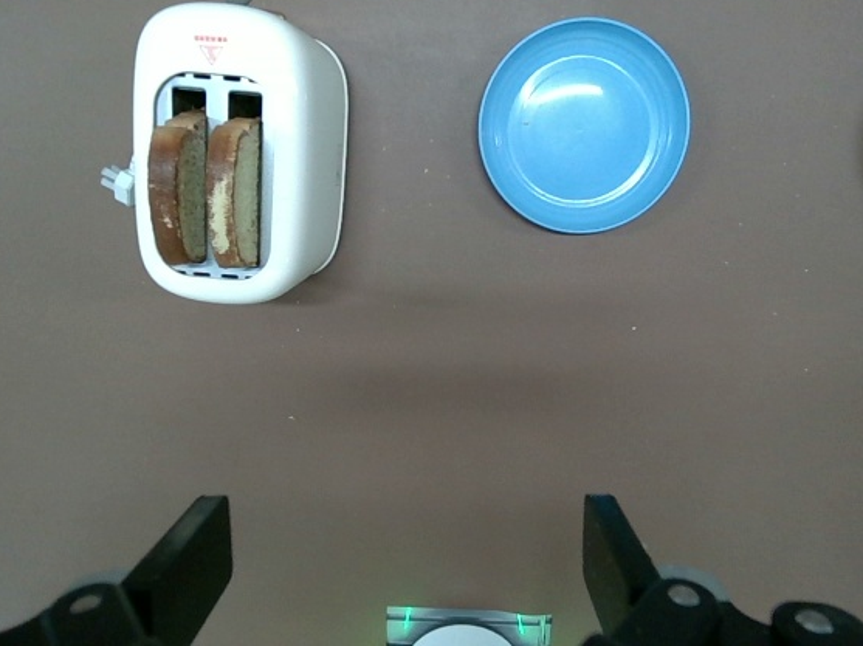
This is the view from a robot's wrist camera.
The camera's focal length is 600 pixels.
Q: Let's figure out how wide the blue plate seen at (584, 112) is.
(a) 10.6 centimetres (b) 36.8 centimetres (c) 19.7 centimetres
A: c
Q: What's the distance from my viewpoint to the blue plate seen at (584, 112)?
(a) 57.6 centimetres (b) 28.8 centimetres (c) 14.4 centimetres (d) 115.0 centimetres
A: a
